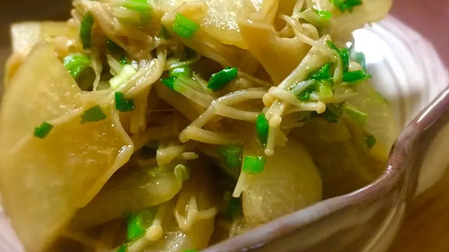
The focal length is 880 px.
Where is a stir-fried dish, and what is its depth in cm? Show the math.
Position in the image: (191, 100)
Edges: (0, 192), (388, 1)
Span in the image = √((388 - 0)² + (192 - 1)²) = 432 px
Actual span ≈ 10.7 cm
Distance = focal length × actual span / span in the image = 880 × 10.7 / 432 = 21.8 cm
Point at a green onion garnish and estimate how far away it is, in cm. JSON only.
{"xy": [86, 29], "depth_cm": 22.6}
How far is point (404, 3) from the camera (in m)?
0.290
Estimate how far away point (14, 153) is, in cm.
21.2
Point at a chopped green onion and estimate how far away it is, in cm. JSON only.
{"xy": [134, 11], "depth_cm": 21.9}
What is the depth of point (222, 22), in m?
0.216
